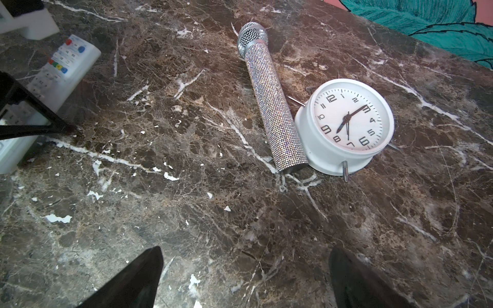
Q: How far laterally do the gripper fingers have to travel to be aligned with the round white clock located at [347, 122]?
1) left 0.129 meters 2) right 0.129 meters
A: 2) right 0.129 meters
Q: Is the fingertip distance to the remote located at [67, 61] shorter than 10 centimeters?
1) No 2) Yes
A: 1) No
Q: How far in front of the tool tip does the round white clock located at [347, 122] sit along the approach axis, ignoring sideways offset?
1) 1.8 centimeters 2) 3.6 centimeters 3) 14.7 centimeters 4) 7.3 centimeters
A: 3) 14.7 centimeters
